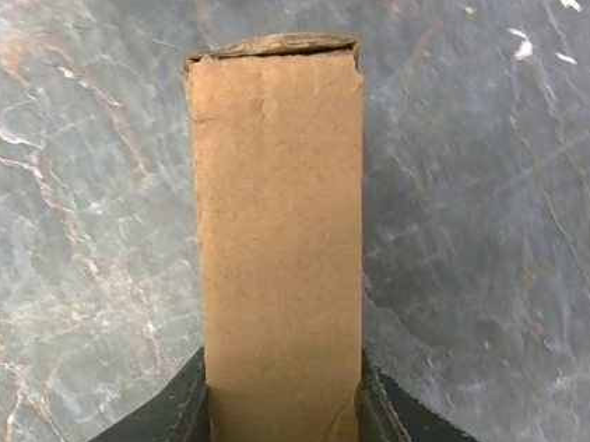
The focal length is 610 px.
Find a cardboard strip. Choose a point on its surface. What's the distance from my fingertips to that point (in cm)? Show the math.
Where the fingertips would meet: pixel (288, 359), depth ≈ 15.0 cm
Cardboard strip: pixel (274, 87), depth ≈ 10.4 cm
Forward = object depth - fingertip depth = 10.4 - 15.0 = -4.6 cm
Right of the fingertips ≈ -0.2 cm
Down from the fingertips ≈ -5.2 cm
Straight-line distance = √(forward² + right² + down²) = √((-4.6)² + (-0.2)² + (-5.2)²) = 6.9 cm
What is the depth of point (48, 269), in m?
0.250
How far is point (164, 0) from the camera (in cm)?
22.7
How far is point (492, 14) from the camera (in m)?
0.232
